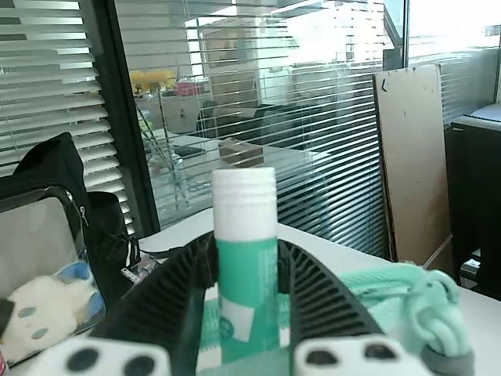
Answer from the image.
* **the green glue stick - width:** 2.0 cm
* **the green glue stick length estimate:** 6.5 cm
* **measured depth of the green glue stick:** 12.2 cm
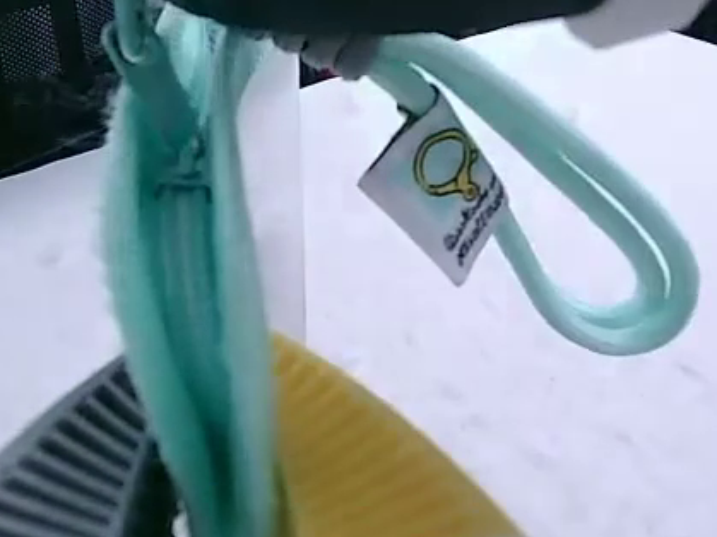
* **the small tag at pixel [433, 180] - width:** 2.2 cm
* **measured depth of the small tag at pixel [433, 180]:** 15.6 cm
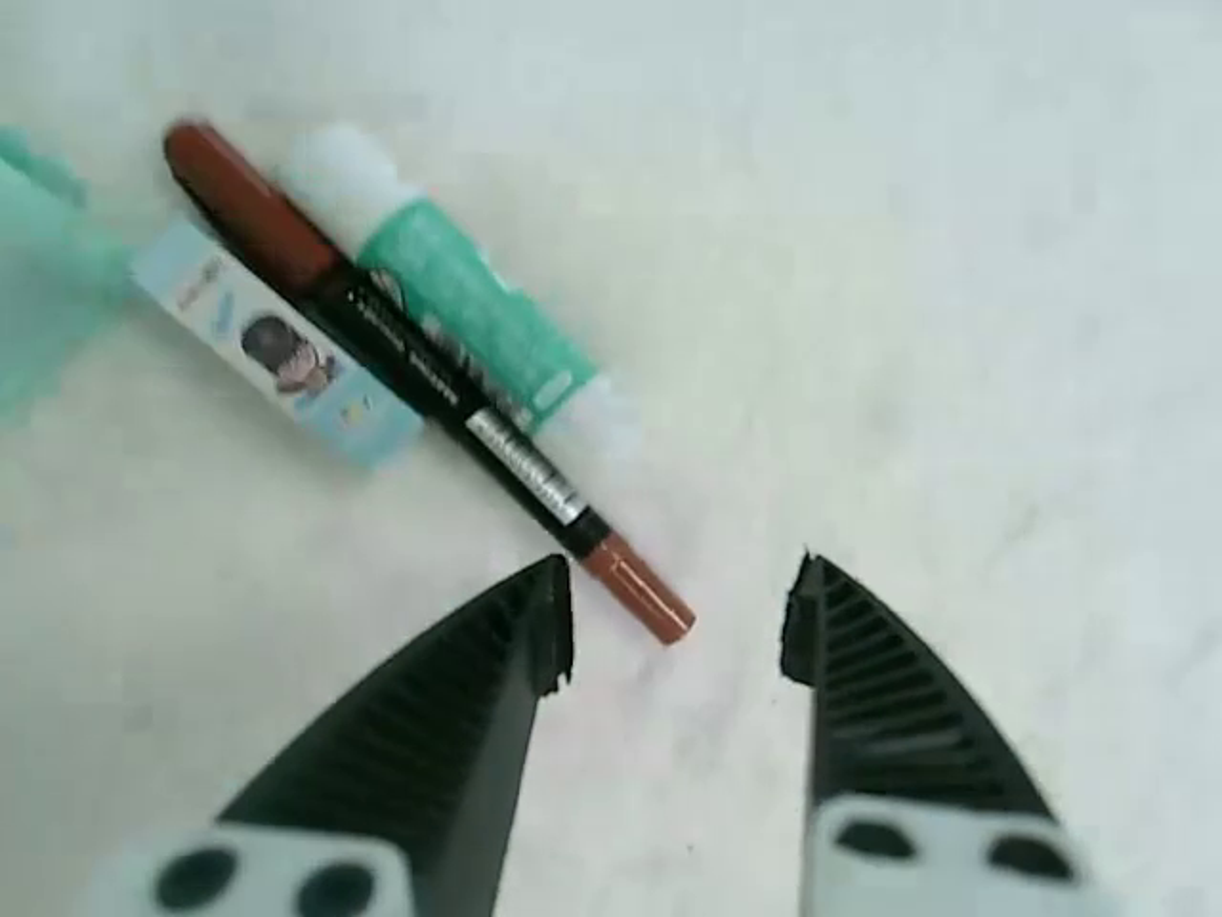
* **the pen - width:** 1.2 cm
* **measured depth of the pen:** 16.3 cm
